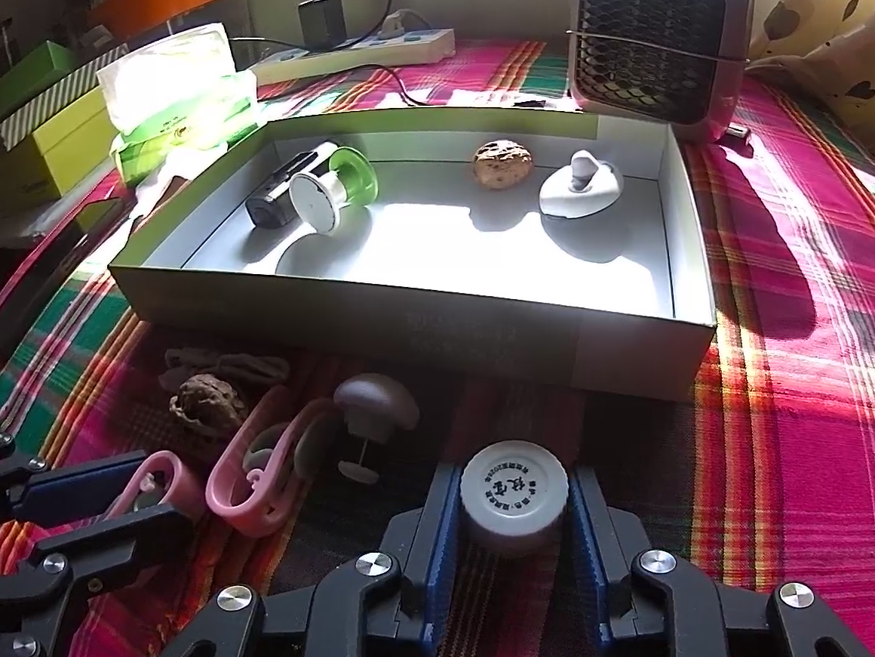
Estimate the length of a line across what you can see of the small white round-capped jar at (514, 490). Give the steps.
Real size ≈ 2.8 cm
Edges: (499, 441), (532, 548)
Apparent size = √((532 − 499)² + (548 − 441)²) = 112 px
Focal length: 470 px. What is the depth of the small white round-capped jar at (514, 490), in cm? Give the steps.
Distance from the camera = focal length × real size ÷ apparent size = 470 × 2.8 ÷ 112 = 11.8 cm
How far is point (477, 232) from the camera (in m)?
0.20
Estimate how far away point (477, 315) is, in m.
0.13
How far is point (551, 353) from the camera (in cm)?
13.3
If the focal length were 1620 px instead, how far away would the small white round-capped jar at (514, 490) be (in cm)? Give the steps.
Distance from the camera = focal length × real size ÷ apparent size = 1620 × 2.8 ÷ 112 = 40.5 cm
